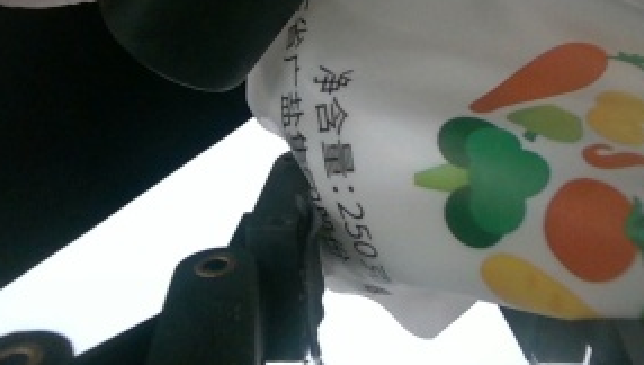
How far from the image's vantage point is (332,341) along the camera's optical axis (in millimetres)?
258

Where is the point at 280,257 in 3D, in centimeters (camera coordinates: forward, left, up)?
(8.1, 0.7, -1.2)

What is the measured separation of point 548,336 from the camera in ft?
0.251

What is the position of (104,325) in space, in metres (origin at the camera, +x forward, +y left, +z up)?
(0.324, 0.136, -0.090)

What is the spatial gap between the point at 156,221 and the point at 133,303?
98 millimetres

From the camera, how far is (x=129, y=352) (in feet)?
0.219

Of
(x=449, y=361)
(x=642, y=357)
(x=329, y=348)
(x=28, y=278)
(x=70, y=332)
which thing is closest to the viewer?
(x=642, y=357)

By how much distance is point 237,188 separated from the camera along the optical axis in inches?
17.19

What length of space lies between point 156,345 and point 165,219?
1.237 feet

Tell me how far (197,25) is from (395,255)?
55 millimetres

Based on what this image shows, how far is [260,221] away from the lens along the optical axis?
83mm

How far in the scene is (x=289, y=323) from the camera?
0.083 m

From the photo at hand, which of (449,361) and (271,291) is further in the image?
(449,361)

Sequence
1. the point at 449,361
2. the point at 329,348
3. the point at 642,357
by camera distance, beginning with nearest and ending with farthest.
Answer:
1. the point at 642,357
2. the point at 449,361
3. the point at 329,348

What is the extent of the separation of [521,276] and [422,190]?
20 mm

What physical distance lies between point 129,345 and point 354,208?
4.0 cm

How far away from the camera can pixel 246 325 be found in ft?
0.211

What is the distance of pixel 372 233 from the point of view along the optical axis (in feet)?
0.276

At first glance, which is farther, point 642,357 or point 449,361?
point 449,361

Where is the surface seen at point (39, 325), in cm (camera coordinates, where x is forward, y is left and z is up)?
(34.5, 18.7, -9.5)

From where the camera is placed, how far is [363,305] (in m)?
0.273
